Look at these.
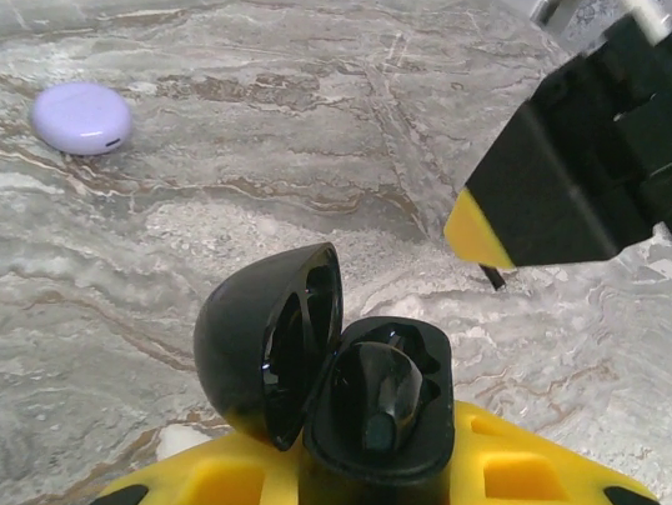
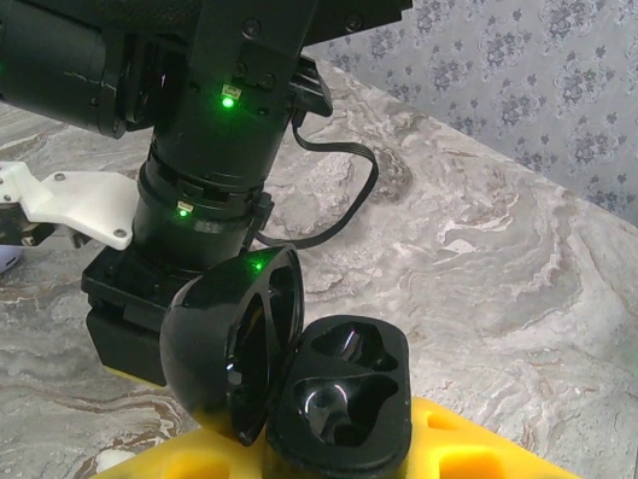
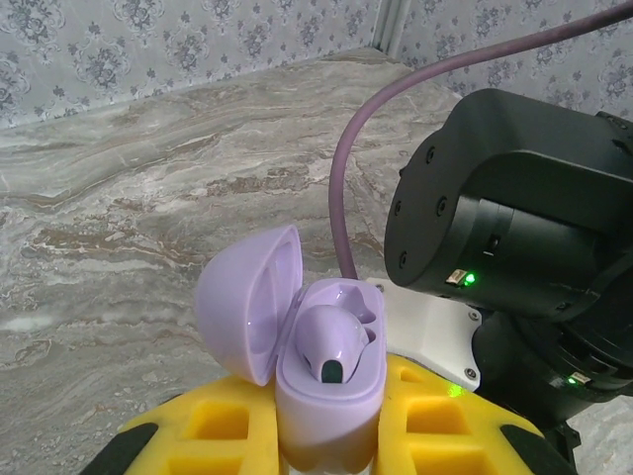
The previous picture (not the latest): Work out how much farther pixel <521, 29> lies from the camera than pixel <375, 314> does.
roughly 23cm
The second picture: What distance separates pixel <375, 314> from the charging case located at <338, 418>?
roughly 33cm
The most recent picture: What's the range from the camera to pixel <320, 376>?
roughly 7cm
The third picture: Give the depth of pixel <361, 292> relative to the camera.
roughly 9cm
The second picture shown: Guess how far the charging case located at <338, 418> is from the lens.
roughly 7cm
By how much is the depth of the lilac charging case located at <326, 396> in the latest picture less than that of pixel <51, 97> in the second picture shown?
12cm
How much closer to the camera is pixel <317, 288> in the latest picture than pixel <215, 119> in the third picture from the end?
24cm
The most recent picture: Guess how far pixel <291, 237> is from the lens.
roughly 10cm
